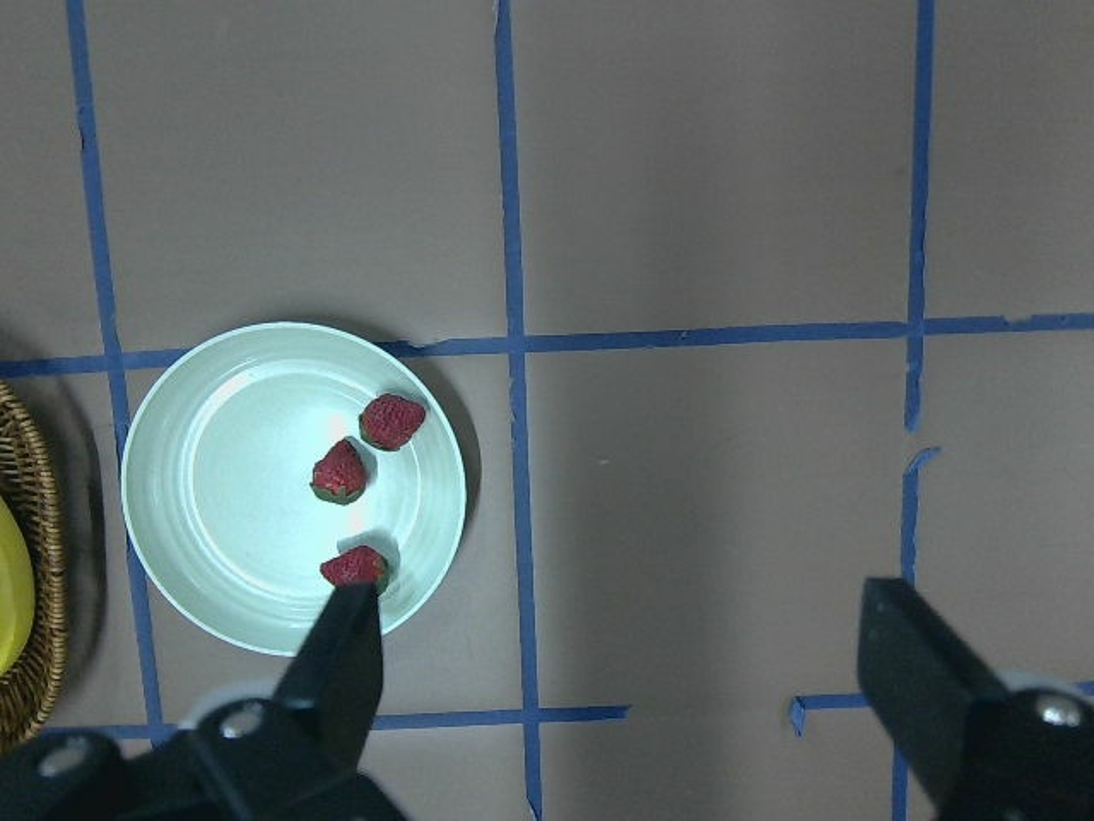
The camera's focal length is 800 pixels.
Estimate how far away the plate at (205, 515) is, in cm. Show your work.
Physical size: about 19.6 cm
Opposite edges: (125, 523), (458, 447)
Apparent size = sqrt((458 - 125)^2 + (523 - 447)^2) = 342 px
Distance from the camera = focal length * physical size / apparent size = 800 * 19.6 / 342 = 45.8 cm
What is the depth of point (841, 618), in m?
0.501
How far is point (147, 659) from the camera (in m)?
0.497
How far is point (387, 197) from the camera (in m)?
0.457
